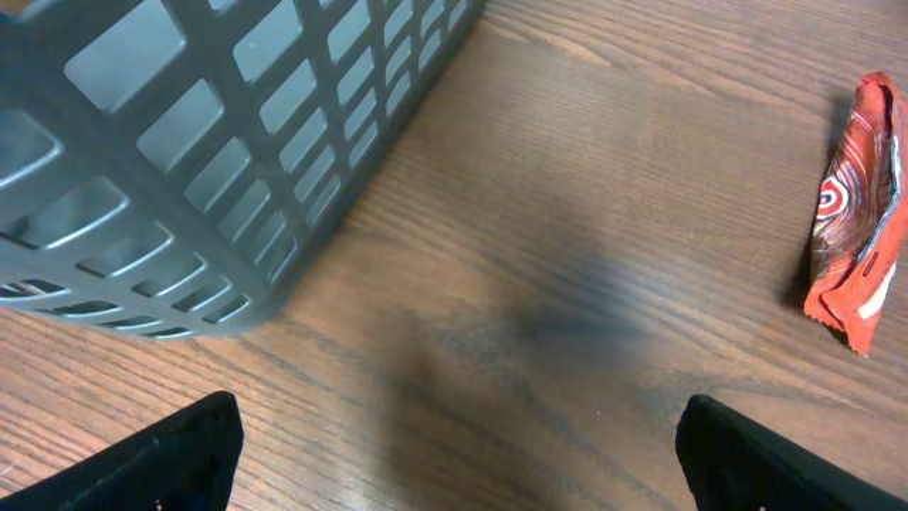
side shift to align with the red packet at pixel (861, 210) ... right by 21.1 centimeters
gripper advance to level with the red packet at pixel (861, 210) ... 15.3 centimeters
